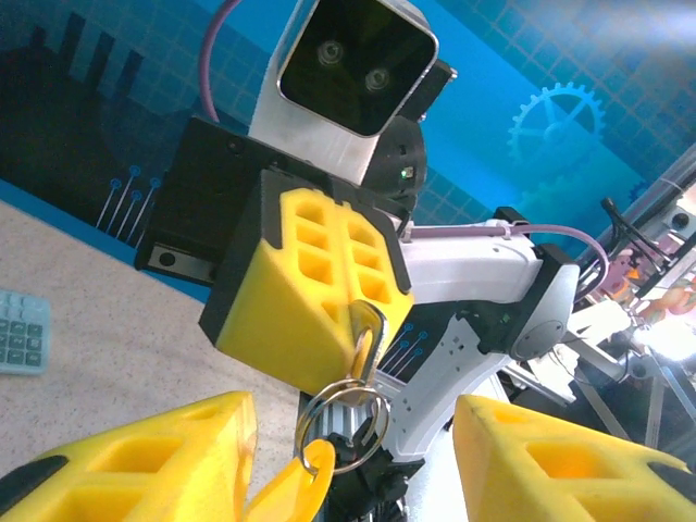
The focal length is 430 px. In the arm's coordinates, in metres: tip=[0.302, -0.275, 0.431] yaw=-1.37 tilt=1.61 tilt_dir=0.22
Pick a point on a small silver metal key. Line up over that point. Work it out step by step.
Small silver metal key: pixel (369, 327)
Spot straight below the gripper: (353, 415)
Gap right in the picture ≈ -0.004 m
Gap up in the picture ≈ 0.015 m
Picture right, in the arm's axes = (cos(yaw), sin(yaw)) = (cos(-1.37), sin(-1.37)) = (0.199, -0.980)
Picture up, in the arm's axes = (-sin(yaw), cos(yaw)) = (0.980, 0.199)
Move = gap right × picture right + gap up × picture up = -0.004 × (0.199, -0.980) + 0.015 × (0.980, 0.199) = (0.014, 0.007) m
Target = tip + move = (0.302, -0.275) + (0.014, 0.007) = (0.316, -0.268) m
Distance to move = √(0.014² + 0.007²) = 0.016 m
Lined up already (within 0.02 m)? 0.016 < 0.02, so yes
